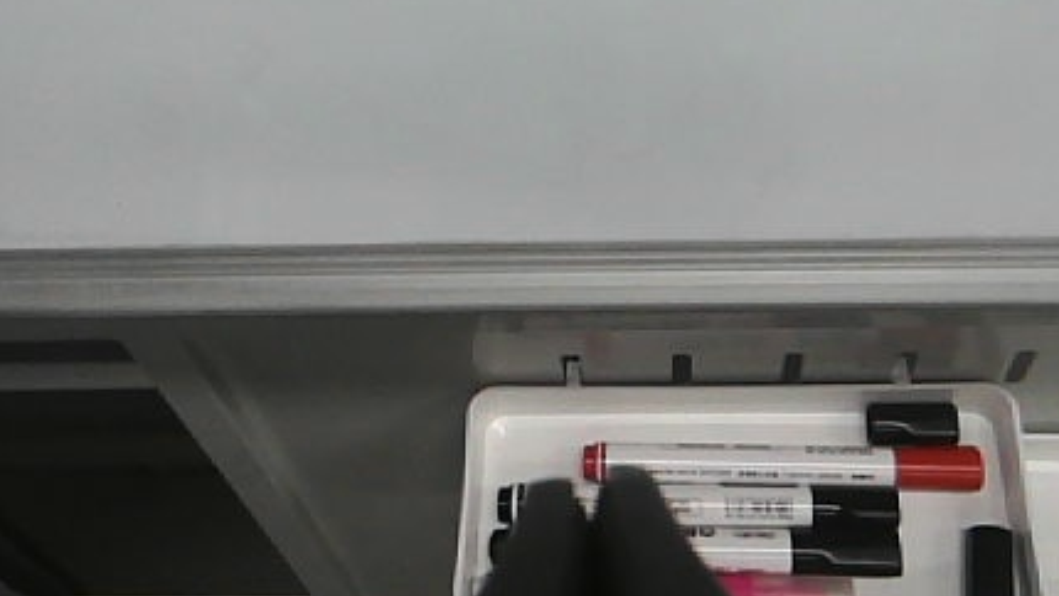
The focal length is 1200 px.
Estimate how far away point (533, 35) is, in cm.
29.2
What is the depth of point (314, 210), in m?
0.32
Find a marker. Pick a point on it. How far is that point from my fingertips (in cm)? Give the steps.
Where the fingertips would meet: pixel (603, 562), depth: about 11.7 cm
Marker: pixel (917, 469), depth: about 43.2 cm
Forward = object depth - fingertip depth = 43.2 - 11.7 = 31.5 cm
Right of the fingertips: about 11.4 cm
Down from the fingertips: about 5.2 cm
Distance = sqrt(forward^2 + right^2 + down^2) = sqrt(31.5^2 + 11.4^2 + 5.2^2) = 33.9 cm
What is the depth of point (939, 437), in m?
0.44
